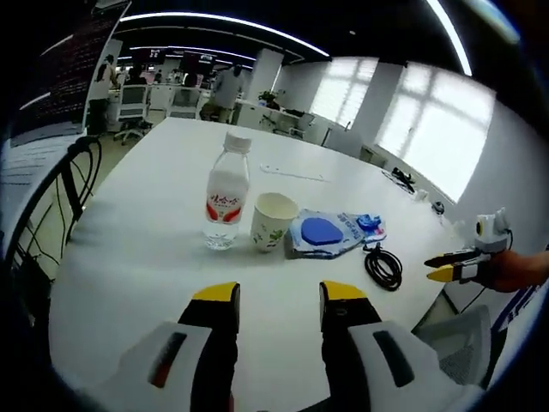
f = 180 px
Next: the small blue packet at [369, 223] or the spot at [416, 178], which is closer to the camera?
small blue packet at [369, 223]
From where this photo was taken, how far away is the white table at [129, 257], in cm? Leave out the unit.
18.8
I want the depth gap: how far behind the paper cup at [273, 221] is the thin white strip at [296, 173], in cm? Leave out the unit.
39.1
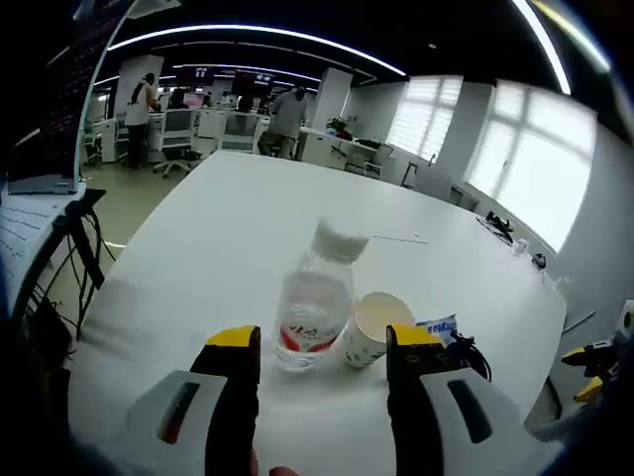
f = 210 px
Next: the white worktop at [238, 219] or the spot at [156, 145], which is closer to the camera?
white worktop at [238, 219]
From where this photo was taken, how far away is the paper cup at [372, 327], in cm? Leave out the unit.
18.3
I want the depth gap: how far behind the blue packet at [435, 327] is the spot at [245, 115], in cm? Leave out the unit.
174.6
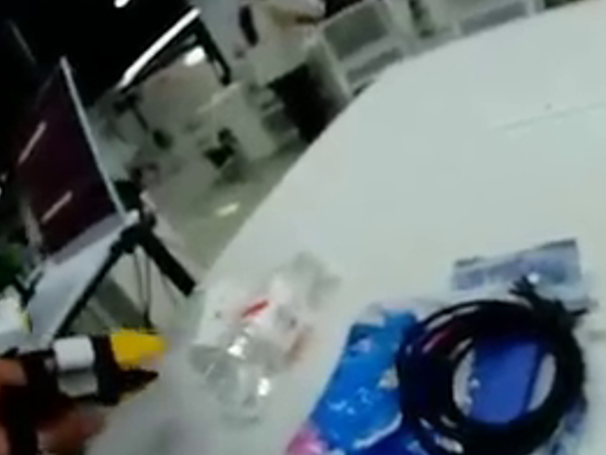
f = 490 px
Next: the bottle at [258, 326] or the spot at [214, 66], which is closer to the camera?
bottle at [258, 326]
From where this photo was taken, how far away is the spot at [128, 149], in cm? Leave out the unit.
504.6
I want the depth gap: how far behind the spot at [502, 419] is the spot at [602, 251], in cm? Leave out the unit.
6.0
